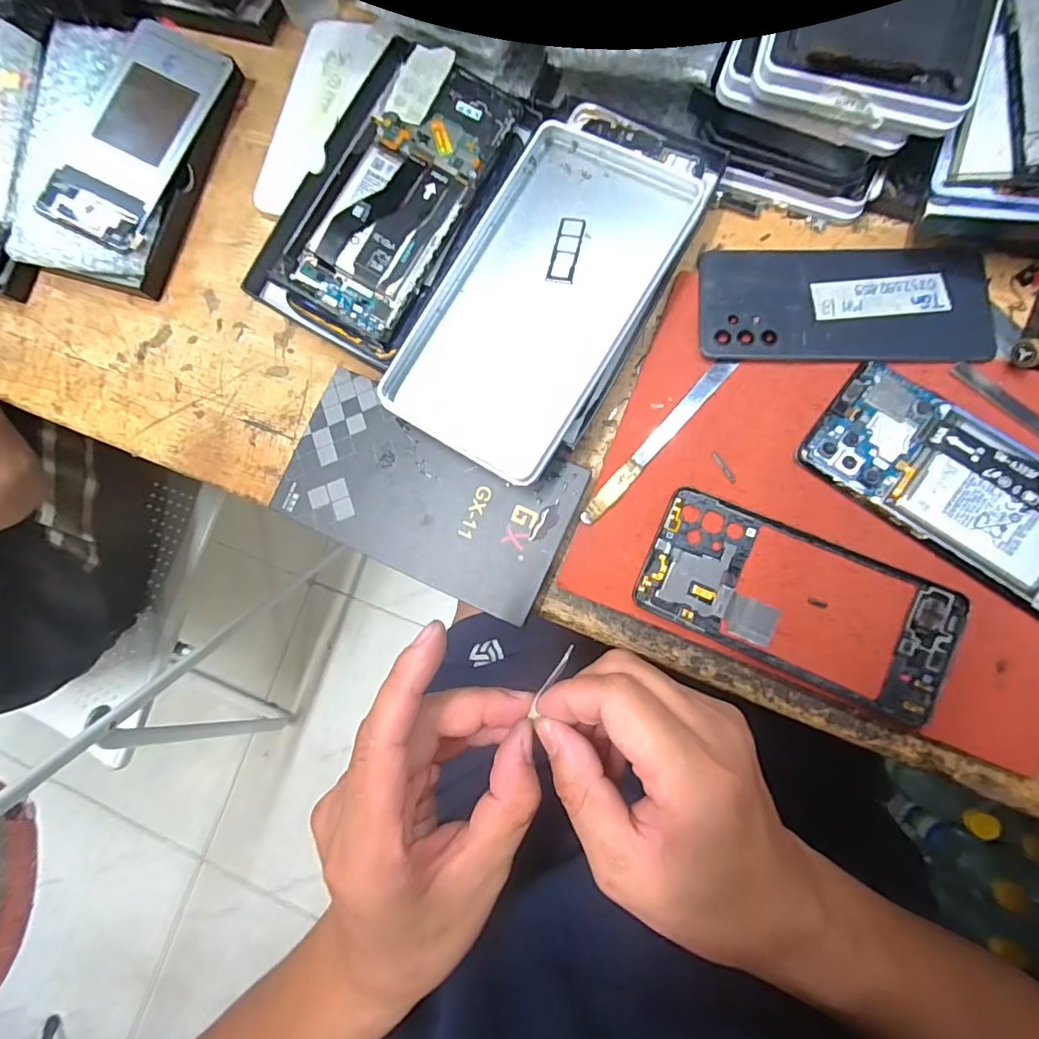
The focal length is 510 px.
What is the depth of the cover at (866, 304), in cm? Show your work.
Opposite edges: (698, 304), (991, 304)
Physical size ~ 16.7 cm
Size in pixels = 991 - 698 = 293 px
Depth = focal length * physical size / size in pixels = 510 * 16.7 / 293 = 29.1 cm
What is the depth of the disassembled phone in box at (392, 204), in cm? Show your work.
Opposite edges: (468, 71), (307, 328)
Physical size ~ 17.9 cm
Size in pixels = sqrt((468 - 307)**2 + (328 - 71)**2) = 303 px
Depth = focal length * physical size / size in pixels = 510 * 17.9 / 303 = 30.1 cm
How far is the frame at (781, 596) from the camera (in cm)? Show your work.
Opposite edges: (650, 545), (950, 665)
Physical size ~ 17.3 cm
Size in pixels = sqrt((950 - 650)**2 + (665 - 545)**2) = 323 px
Depth = focal length * physical size / size in pixels = 510 * 17.3 / 323 = 27.3 cm
